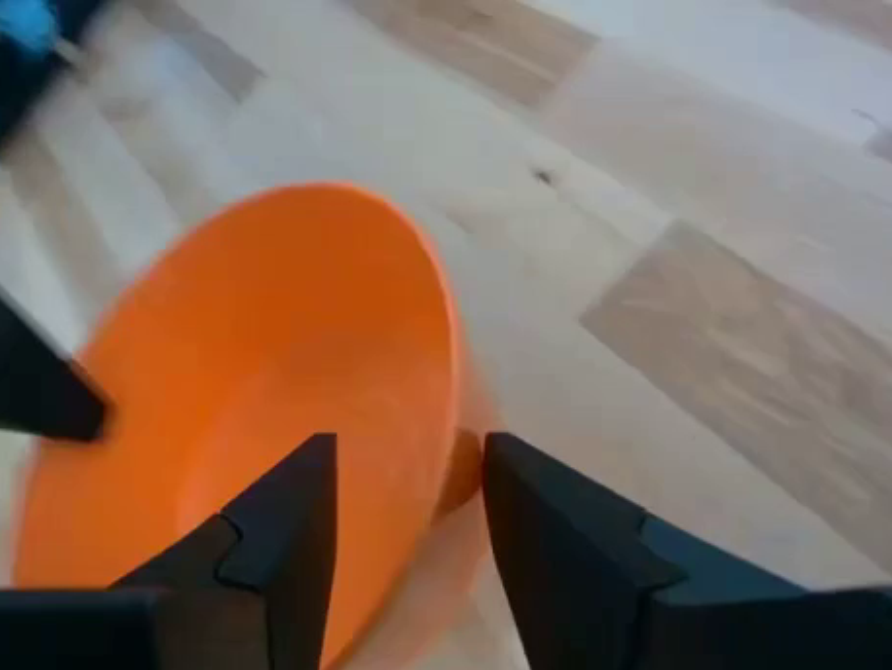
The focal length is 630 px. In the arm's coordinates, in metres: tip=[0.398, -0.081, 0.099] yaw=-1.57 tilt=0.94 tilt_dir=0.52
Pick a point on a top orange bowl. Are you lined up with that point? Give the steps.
Top orange bowl: pixel (281, 337)
Spot straight below the gripper: (589, 538)
Error right in the image: about -0.051 m
Error up in the image: about 0.047 m
Image right, in the arm's axes = (cos(yaw), sin(yaw)) = (cos(-1.57), sin(-1.57)) = (0.001, -1.000)
Image up, in the arm's axes = (-sin(yaw), cos(yaw)) = (1.000, 0.001)
Move = error right * image right + error up * image up = -0.051 * (0.001, -1.000) + 0.047 * (1.000, 0.001) = (0.047, 0.051) m
New position = tip + move = (0.398, -0.081) + (0.047, 0.051) = (0.445, -0.030) m
Length of the move = sqrt(0.047^2 + 0.051^2) = 0.069 m
Lined up (within 0.02 m)? 0.069 >= 0.02, so no
